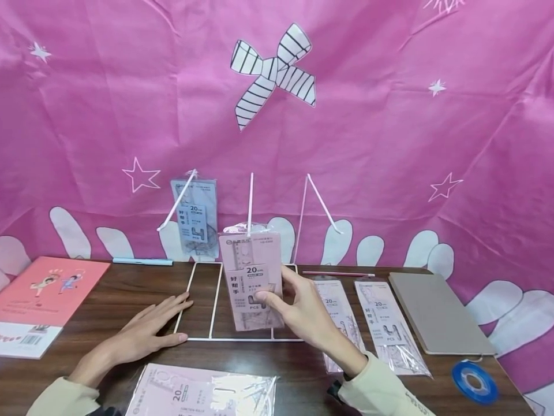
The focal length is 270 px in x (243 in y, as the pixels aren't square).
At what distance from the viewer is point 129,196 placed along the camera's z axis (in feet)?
1.695

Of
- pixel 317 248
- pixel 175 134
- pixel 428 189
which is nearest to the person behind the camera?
pixel 175 134

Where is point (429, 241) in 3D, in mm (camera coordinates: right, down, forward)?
(382, 92, 670)

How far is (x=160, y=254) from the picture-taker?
640 mm

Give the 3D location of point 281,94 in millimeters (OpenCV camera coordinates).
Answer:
(8, -205, 434)

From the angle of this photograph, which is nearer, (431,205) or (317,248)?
(431,205)

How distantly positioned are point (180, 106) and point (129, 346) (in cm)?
42.7

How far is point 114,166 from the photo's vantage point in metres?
0.484

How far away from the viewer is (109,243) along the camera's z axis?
61.1 cm

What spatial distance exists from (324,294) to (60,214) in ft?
1.987

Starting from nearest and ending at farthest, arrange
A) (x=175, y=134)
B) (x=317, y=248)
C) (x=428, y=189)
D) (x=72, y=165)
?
(x=175, y=134) → (x=72, y=165) → (x=428, y=189) → (x=317, y=248)

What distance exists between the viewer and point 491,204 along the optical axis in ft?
1.685

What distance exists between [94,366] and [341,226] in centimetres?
52.0

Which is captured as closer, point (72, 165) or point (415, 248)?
point (72, 165)

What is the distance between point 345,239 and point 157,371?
1.571 ft

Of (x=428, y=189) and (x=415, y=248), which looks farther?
(x=415, y=248)

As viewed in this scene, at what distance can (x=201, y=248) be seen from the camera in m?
0.602

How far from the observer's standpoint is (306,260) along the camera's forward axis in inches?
27.12

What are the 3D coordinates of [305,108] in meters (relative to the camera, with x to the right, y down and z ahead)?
(0.048, -0.189, 0.456)

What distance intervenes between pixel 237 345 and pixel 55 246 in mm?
485

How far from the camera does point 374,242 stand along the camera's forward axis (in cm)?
65.9

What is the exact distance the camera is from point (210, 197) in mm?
518

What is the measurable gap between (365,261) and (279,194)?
0.323m
